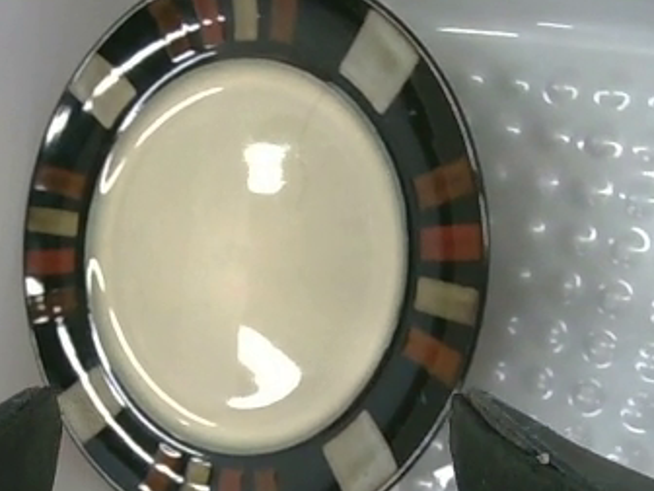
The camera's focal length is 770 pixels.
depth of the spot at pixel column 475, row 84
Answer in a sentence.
The camera is 12.2 in from the spot at pixel column 475, row 84.
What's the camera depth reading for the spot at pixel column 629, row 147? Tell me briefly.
Estimated at 11.1 in.
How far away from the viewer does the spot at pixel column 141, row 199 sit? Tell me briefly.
Approximately 13.2 in.
